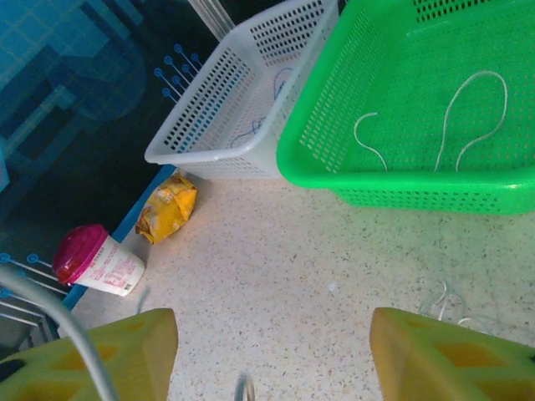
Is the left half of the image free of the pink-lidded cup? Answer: No.
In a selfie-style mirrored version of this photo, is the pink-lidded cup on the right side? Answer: Yes.
